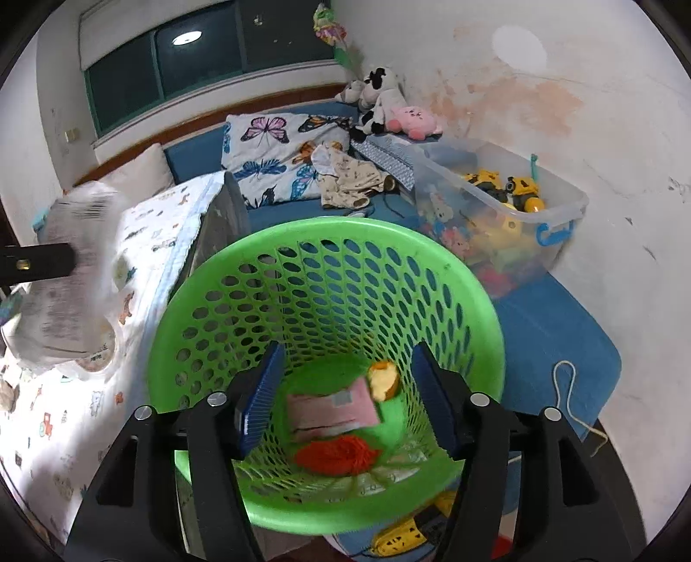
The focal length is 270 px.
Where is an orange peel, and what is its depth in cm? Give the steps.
Location: (382, 379)
Edge pixels: (368, 384), (400, 376)
Apparent span = √((400 - 368)² + (384 - 376)²) = 33 px
True span ≈ 4.3 cm
Depth = focal length × true span / apparent span = 270 × 4.3 / 33 = 35.2 cm
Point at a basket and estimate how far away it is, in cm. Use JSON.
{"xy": [328, 242], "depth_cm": 27.8}
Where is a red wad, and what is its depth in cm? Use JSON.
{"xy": [335, 454], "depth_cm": 26.0}
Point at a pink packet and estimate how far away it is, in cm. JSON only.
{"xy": [331, 409], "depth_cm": 31.8}
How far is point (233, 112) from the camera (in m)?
1.201
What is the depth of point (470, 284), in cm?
19.4
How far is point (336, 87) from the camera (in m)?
1.287
